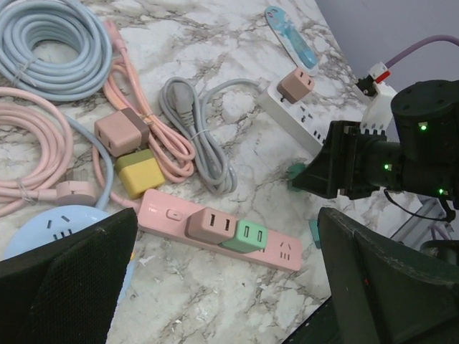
**Question:** am i left of the square teal plug seen at (249, 240)
**Answer:** Yes

**Question:** The pink power strip: left or right of the hand?
**Answer:** Left

**Question:** Tool tip moves 2.1 inches along its heading. Still short of the square teal plug seen at (249, 240) afterwards?
**Answer:** Yes

**Question:** How much reach is still needed along the approach axis to get level with the pink power strip?
**Answer:** 4 inches

